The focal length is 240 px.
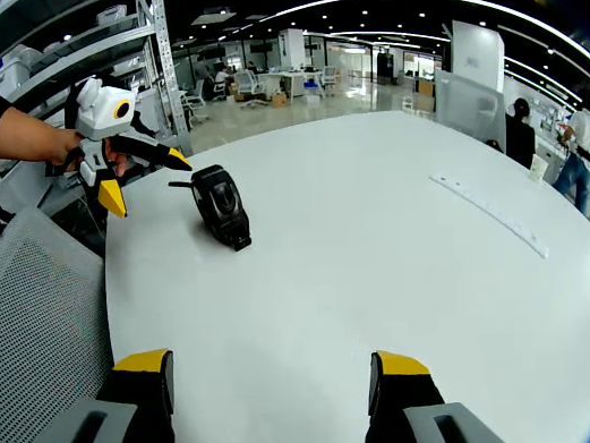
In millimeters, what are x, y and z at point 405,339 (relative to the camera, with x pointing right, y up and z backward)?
(102, -103, -180)

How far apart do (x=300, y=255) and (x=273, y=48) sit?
6.863 meters

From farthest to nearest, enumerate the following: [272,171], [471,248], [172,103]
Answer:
[172,103] → [272,171] → [471,248]

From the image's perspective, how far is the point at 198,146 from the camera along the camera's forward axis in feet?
8.244

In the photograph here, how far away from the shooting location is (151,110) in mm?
1074

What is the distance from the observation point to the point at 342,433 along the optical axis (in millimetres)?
123

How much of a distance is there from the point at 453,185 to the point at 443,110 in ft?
2.331

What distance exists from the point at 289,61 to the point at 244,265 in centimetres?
622.1

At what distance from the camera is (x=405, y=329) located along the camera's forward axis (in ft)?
0.614

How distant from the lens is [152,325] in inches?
7.70

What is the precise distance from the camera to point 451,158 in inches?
19.62

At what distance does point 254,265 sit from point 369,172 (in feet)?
0.946

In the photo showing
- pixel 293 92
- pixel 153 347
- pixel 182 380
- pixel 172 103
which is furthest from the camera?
pixel 293 92

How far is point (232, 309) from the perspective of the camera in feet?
0.703

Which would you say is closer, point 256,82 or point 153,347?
point 153,347

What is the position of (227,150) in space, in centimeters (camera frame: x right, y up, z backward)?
(-17.1, 18.5, -58.0)

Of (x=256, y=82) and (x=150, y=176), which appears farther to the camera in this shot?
(x=256, y=82)

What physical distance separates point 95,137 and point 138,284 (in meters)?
0.197

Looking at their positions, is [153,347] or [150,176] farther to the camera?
[150,176]

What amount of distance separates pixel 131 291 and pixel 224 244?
5.31 inches

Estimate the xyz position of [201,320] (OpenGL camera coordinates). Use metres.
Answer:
(-0.089, -0.095, -0.204)

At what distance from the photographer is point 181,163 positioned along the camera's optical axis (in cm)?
32.4

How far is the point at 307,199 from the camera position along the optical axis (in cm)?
36.3
